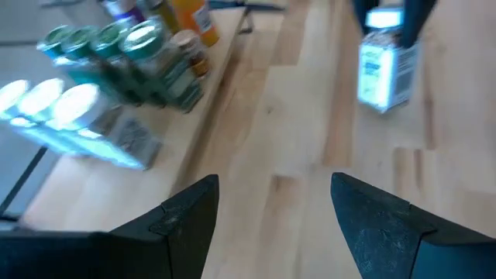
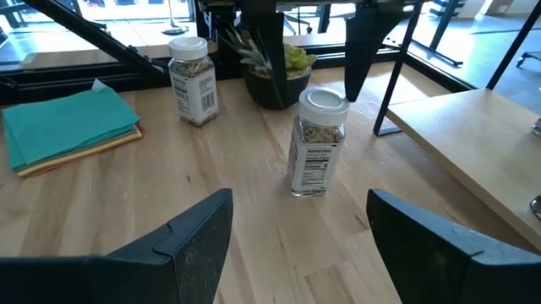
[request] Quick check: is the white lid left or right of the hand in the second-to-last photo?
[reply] Left
